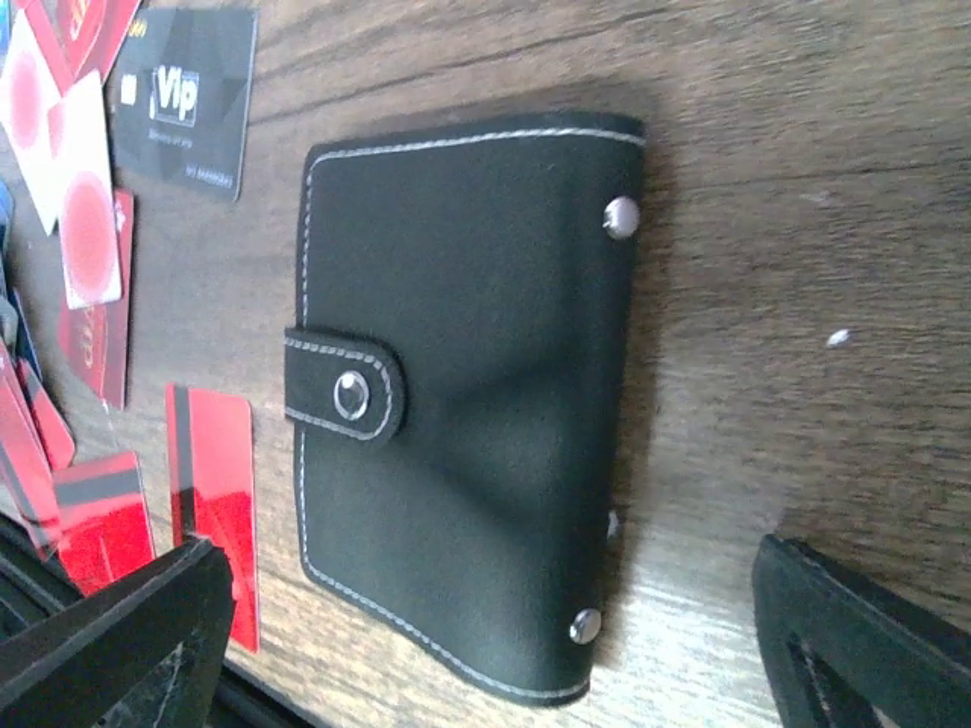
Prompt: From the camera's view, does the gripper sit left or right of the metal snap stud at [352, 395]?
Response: right

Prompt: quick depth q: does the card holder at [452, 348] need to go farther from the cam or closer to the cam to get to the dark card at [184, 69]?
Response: farther

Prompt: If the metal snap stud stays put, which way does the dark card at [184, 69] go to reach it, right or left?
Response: right

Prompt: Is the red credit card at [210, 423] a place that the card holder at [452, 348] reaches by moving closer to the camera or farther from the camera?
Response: farther

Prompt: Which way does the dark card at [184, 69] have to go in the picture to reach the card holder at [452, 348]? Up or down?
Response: down

